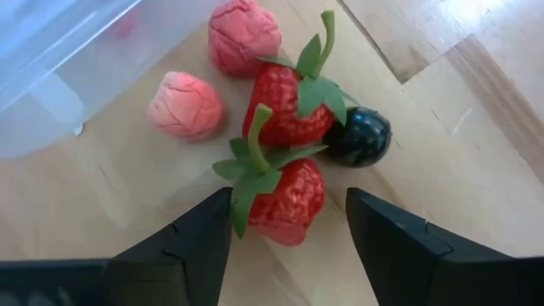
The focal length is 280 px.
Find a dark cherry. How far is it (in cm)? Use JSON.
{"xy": [358, 141], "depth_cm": 9.7}
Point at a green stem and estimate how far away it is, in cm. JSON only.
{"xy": [263, 111], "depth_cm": 8.6}
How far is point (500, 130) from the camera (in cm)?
12.3
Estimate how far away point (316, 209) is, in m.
0.095
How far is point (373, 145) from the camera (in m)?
0.097
